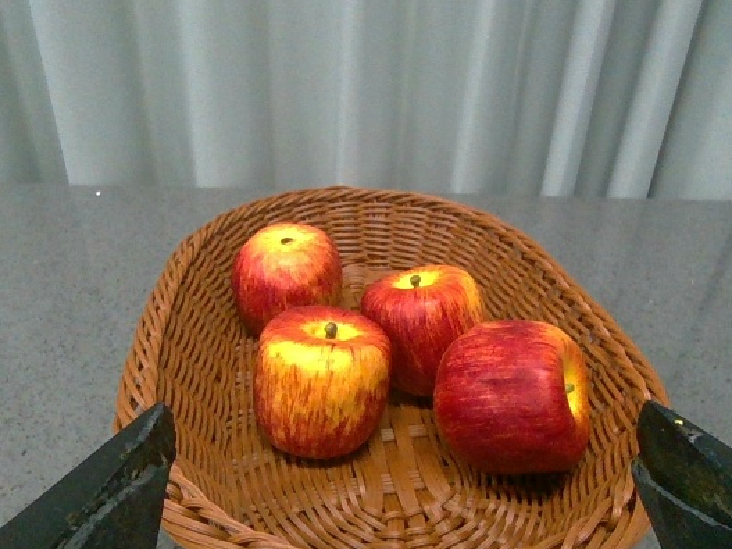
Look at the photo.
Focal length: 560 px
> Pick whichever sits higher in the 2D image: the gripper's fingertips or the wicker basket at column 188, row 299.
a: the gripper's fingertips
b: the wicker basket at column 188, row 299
b
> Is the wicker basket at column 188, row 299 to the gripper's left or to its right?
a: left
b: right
a
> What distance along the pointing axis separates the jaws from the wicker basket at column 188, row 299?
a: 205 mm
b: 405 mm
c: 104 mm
a
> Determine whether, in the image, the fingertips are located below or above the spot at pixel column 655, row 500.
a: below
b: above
b
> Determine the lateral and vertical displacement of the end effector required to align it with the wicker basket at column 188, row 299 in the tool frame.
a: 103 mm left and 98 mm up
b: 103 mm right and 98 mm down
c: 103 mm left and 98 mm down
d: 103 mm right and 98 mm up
c
